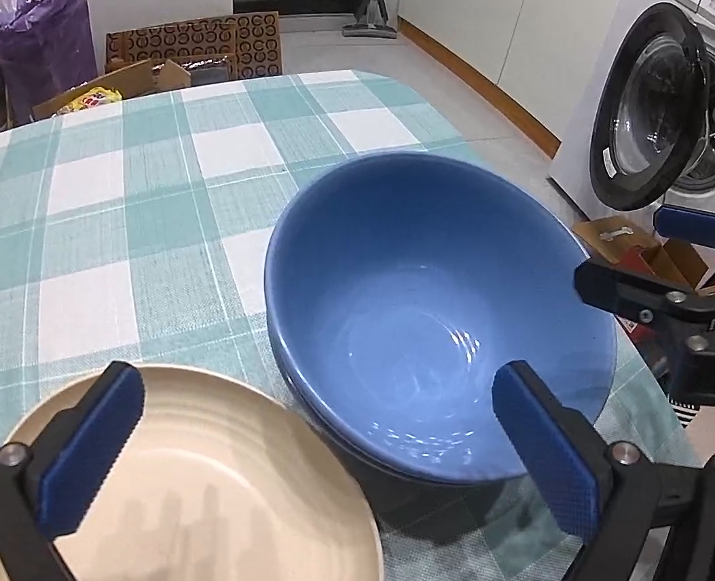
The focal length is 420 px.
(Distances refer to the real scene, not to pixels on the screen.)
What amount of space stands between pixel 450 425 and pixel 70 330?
0.816ft

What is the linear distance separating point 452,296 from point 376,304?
4.8 centimetres

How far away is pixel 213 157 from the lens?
0.361 metres

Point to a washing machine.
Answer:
(681, 117)

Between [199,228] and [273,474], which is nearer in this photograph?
[273,474]

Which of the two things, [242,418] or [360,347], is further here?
[360,347]

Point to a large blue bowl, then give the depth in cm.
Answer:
(430, 306), 24.9 cm

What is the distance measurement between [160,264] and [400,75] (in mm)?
1509

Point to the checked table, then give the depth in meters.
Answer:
(83, 232), 0.285 meters

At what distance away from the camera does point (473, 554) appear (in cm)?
19.9

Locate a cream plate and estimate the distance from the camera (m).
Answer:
(199, 524), 0.179 m

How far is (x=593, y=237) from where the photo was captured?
2.778 feet

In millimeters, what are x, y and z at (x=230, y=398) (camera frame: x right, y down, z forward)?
(-62, 55, 197)

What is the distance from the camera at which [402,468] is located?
133mm

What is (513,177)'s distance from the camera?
1.187m

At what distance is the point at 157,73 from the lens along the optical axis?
31.60 inches

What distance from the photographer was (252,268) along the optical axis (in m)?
0.295

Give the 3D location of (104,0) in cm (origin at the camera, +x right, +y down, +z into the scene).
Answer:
(-64.3, -73.4, 72.8)

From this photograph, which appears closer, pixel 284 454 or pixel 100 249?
pixel 284 454

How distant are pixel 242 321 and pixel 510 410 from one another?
0.203 meters

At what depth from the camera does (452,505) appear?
216 millimetres
